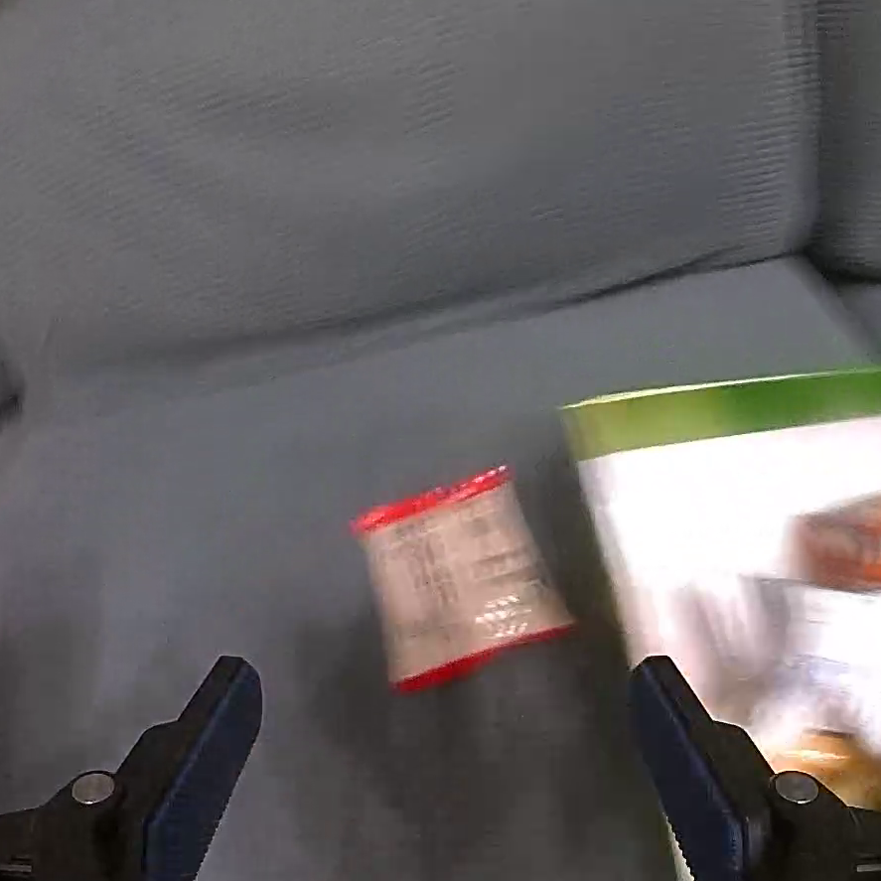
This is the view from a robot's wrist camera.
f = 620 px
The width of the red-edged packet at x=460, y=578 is 75 millimeters.
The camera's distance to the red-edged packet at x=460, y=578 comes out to 264 millimeters.
